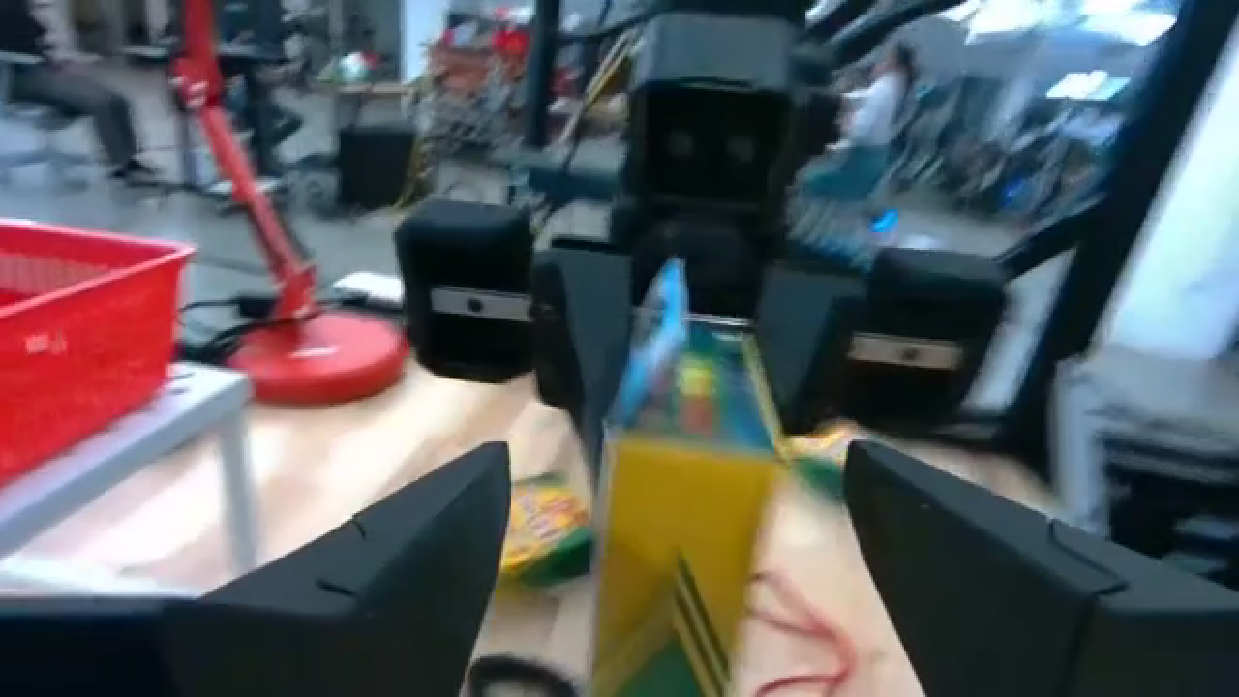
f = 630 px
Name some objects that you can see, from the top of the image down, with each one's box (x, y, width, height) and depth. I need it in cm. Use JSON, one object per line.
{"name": "red desk lamp", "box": [172, 0, 236, 405], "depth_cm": 53.8}
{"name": "red plastic basket", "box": [0, 221, 194, 265], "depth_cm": 20.6}
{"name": "white rack", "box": [0, 364, 259, 230], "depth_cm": 25.4}
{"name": "red cord", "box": [749, 571, 109, 126], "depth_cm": 36.4}

